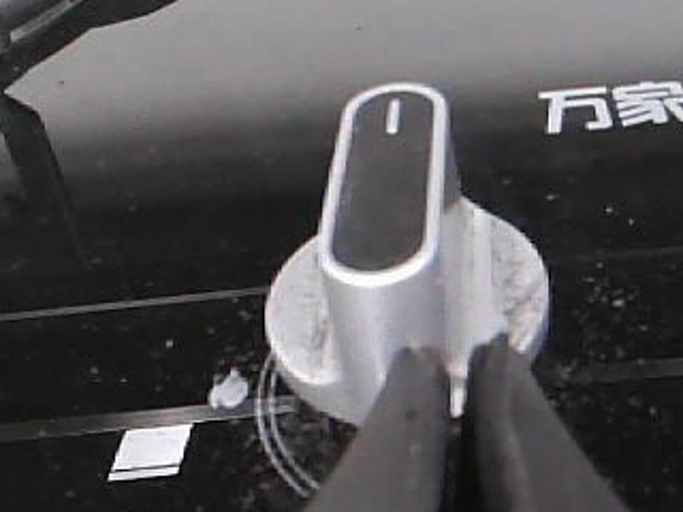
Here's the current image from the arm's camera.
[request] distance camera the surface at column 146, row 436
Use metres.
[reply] about 0.170 m
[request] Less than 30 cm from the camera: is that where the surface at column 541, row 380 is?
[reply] yep
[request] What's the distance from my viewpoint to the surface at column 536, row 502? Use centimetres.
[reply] about 8.3 cm
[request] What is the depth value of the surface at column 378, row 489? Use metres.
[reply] about 0.085 m
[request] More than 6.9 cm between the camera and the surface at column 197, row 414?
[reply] yep
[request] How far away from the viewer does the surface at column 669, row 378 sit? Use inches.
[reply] about 6.3 in
